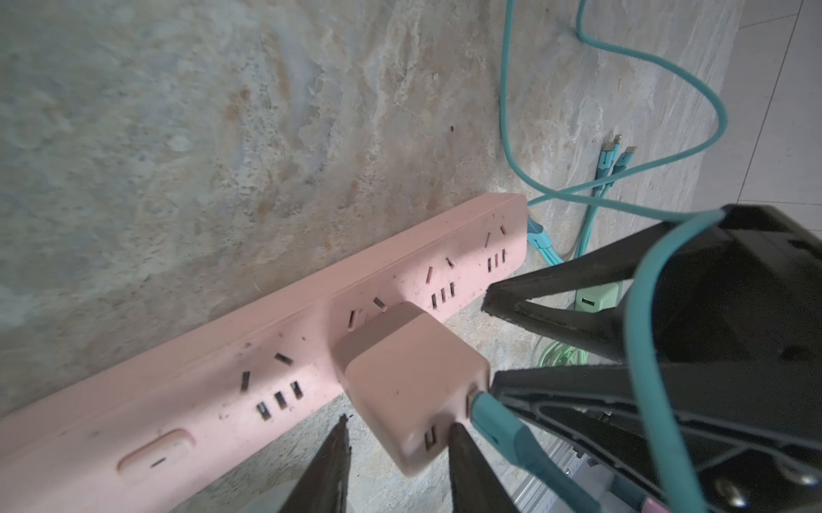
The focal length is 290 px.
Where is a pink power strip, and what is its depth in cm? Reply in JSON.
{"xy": [126, 442], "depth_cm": 8.0}
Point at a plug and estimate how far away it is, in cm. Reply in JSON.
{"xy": [409, 371], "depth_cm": 9.5}
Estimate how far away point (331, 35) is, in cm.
10.8
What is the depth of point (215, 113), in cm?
9.4
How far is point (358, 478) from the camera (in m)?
0.179
